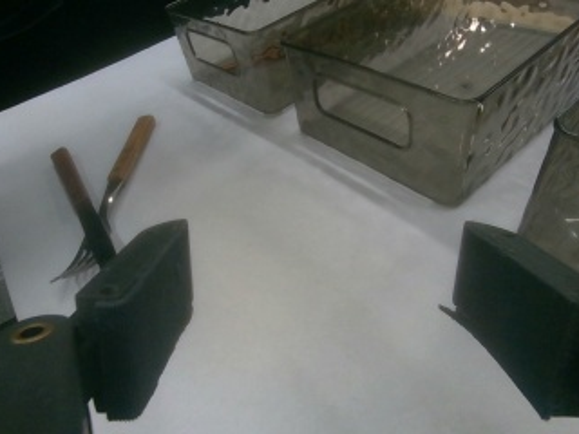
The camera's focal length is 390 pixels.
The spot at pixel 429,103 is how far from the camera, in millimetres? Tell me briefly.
The spot at pixel 429,103 sits 207 millimetres from the camera.
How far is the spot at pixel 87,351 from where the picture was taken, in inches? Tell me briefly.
The depth of the spot at pixel 87,351 is 2.6 inches.
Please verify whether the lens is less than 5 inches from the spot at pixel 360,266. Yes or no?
no
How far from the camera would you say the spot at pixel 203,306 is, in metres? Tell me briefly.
The distance between the lens and the spot at pixel 203,306 is 0.226 metres.
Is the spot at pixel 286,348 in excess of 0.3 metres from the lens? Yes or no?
no
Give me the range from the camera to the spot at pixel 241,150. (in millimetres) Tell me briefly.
Looking through the camera, the spot at pixel 241,150 is about 328 millimetres away.
